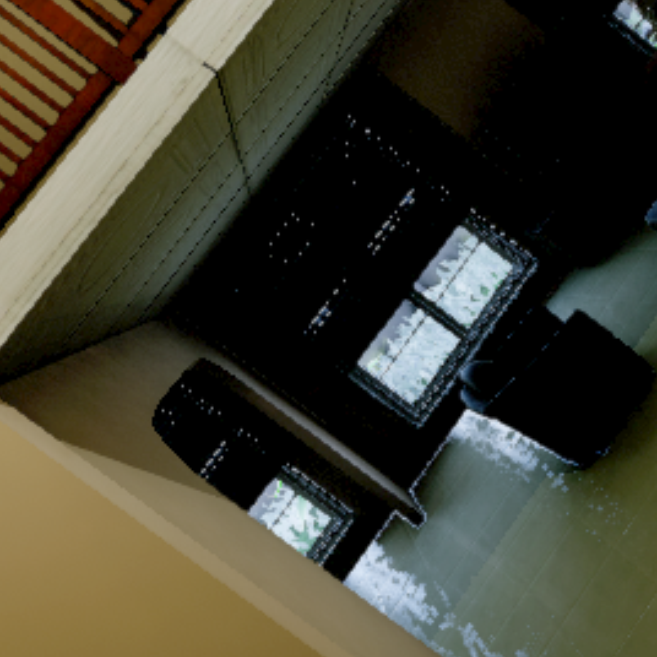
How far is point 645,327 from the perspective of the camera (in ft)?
17.7

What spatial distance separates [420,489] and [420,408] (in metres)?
0.73

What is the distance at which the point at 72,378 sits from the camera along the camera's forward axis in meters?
3.46

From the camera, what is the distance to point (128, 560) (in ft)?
8.18

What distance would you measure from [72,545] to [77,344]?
1.46 m

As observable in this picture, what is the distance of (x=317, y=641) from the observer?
264 cm

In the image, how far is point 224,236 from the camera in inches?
277

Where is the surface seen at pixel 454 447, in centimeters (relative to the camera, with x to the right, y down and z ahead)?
(115, 101, 728)

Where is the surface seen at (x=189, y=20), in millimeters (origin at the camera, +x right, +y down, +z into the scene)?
(-437, -983, 2377)

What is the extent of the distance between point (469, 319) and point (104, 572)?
8594 mm

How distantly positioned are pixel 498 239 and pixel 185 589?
5.65 m

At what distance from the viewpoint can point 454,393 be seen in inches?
299

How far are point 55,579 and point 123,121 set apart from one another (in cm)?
140

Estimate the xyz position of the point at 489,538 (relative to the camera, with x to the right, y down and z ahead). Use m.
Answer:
(1.10, 1.38, 5.58)

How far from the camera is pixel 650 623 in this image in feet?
12.0

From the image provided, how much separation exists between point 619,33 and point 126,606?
7102 mm

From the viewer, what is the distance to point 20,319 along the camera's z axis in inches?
95.5

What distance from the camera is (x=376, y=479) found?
6895 mm
